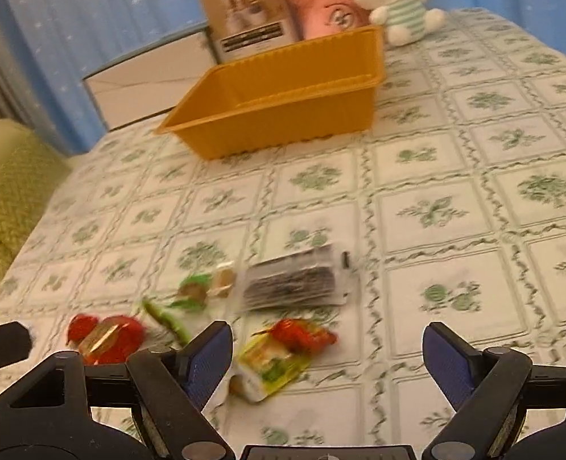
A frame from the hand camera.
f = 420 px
What distance is the spot at pixel x=308, y=65 from the camera at?

23.1 inches from the camera.

camera to the spot at pixel x=158, y=49 distance pls

Approximately 27.6 inches.

In terms of distance to the camera, which is greater: the spot at pixel x=107, y=154 or the spot at pixel x=463, y=359?

The more distant is the spot at pixel x=107, y=154.

Next: depth of the spot at pixel x=178, y=293 minus depth of the spot at pixel x=168, y=328.

It's 2.3 inches deeper.

What distance separates the spot at pixel x=178, y=293 from the spot at pixel x=168, y=328?

approx 2.4 inches

